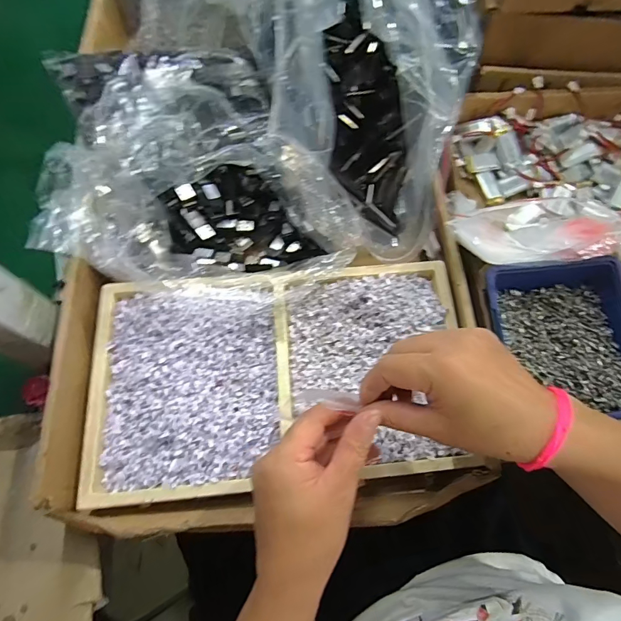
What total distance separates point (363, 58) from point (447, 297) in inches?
9.51

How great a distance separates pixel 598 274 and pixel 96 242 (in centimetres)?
45.4

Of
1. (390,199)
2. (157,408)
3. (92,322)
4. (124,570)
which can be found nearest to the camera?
(157,408)

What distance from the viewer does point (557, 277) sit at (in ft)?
1.166

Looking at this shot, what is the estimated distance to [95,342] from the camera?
0.375m

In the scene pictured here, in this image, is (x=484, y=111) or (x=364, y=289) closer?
(x=364, y=289)

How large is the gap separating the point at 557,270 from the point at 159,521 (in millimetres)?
402

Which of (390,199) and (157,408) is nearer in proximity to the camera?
(157,408)

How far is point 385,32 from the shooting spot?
14.24 inches

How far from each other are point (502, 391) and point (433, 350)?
4.4 cm

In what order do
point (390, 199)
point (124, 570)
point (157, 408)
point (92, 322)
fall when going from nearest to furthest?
point (157, 408) → point (92, 322) → point (390, 199) → point (124, 570)

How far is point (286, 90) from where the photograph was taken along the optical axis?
15.97 inches

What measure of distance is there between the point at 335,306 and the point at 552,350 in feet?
0.661

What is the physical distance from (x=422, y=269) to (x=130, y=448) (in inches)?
12.01

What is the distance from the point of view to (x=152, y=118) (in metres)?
0.417

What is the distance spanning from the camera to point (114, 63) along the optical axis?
1.453 feet

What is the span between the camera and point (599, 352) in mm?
327

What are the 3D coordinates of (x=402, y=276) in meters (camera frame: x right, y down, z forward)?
(0.091, -0.032, 0.389)

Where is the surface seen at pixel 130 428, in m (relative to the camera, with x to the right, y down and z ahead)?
(-0.149, 0.100, 0.342)

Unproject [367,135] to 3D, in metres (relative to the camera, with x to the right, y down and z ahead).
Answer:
(0.063, -0.183, 0.440)

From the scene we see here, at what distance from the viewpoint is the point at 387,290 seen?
0.382 m

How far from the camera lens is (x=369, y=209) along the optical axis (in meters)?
0.438

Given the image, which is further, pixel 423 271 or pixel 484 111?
pixel 484 111
